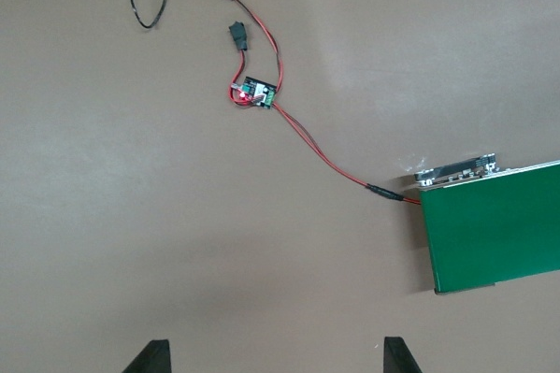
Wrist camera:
[request] What is the two-direction offset between the gripper axis and the small circuit board located at x=256, y=89?
[reply] 5.8 centimetres left; 20.7 centimetres up
[request] Along the approach vector, what's the offset from the TCP to the small circuit board located at x=256, y=89?
[reply] approximately 39.1 centimetres
